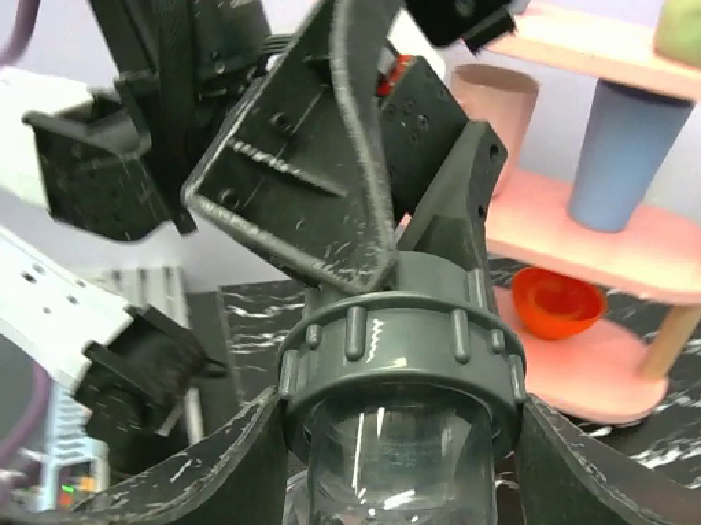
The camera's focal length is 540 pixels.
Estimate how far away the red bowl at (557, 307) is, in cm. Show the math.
Actual size ≈ 10.2 cm
Opposite edges: (511, 295), (597, 320)
Size in the image = sqrt((597 - 511)^2 + (320 - 295)^2) = 90 px
Depth = focal length * actual size / size in the image = 540 * 10.2 / 90 = 61.2 cm
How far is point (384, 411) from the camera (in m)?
0.118
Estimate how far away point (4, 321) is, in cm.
36.2
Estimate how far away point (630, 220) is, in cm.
56.2
